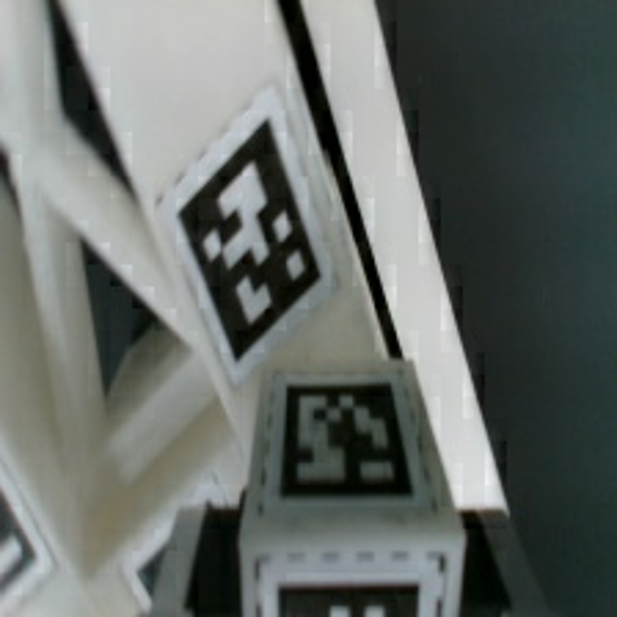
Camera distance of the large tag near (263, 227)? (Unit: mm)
Maybe 83 mm.
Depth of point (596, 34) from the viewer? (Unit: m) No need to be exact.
I'd estimate 0.17 m.
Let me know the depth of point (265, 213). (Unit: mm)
I'd say 82 mm.
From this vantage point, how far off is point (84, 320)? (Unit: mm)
The depth is 100 mm.
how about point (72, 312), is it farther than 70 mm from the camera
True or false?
True
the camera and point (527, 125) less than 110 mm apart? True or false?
False
